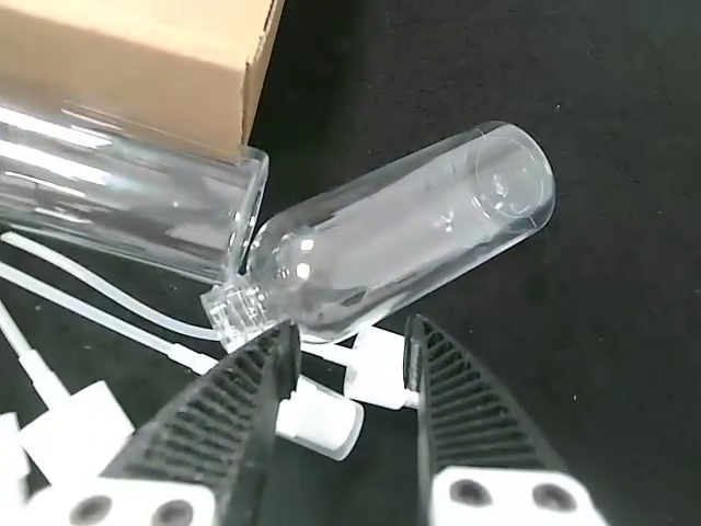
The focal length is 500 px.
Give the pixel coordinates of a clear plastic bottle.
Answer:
(417, 231)

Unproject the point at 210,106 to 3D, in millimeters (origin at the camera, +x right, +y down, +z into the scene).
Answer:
(-39, -43, 143)

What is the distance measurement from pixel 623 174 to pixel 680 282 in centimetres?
4.8

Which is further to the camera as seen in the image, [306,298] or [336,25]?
[336,25]

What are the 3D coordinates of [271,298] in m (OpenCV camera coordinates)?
(-0.020, 0.012, 0.138)

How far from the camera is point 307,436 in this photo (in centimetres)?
15.1

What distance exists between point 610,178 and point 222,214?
0.16m

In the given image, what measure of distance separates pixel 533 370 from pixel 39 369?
157 millimetres

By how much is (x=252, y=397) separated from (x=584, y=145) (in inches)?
6.81

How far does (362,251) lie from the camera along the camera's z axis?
0.14 meters

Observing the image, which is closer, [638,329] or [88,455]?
[88,455]

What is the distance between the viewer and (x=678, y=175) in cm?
20.9

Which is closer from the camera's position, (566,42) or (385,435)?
(385,435)

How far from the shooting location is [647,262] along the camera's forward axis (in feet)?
0.64

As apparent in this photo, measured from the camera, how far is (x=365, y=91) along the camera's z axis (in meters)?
0.19

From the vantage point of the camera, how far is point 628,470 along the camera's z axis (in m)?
0.17

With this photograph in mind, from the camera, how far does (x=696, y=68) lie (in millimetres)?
227

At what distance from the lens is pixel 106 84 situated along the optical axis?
0.14 meters
